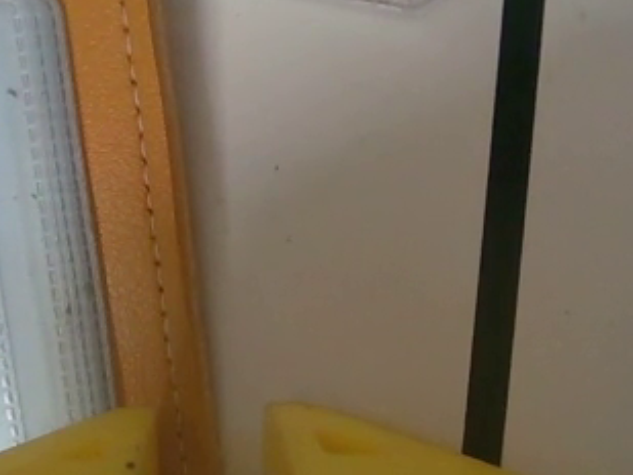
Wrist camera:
(1) How far is the spot at x=197, y=60 from where the picture was taken? Roughly is fine.
Solution: 92 mm
(2) What's the depth of the spot at x=367, y=283 in this frame? Roughly is fine.
Solution: 91 mm
(3) Checking: how far is the spot at x=308, y=189 from the spot at x=367, y=283? Roughly is fine.
Solution: 12 mm
